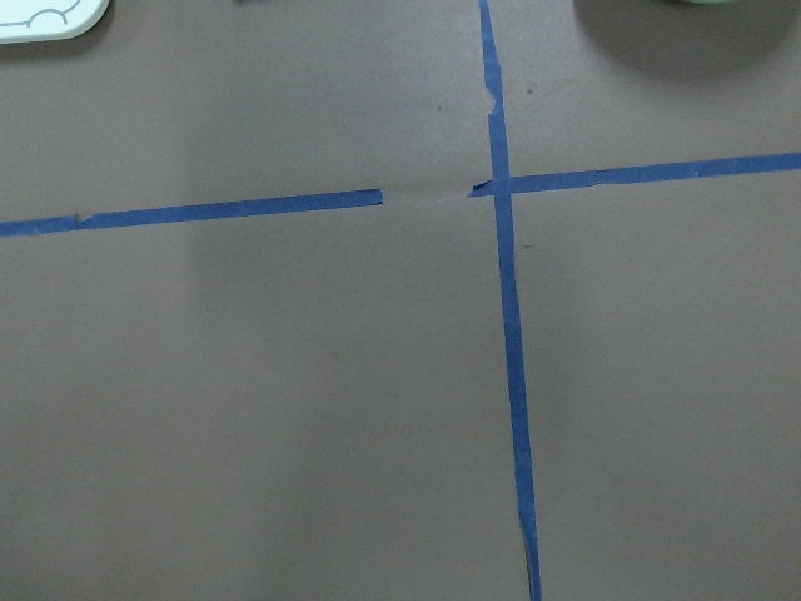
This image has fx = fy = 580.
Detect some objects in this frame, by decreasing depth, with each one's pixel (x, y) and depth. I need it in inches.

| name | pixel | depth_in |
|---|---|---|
| blue tape | [372, 197] | 13.9 |
| blue tape | [502, 188] | 13.6 |
| blue tape | [755, 164] | 13.2 |

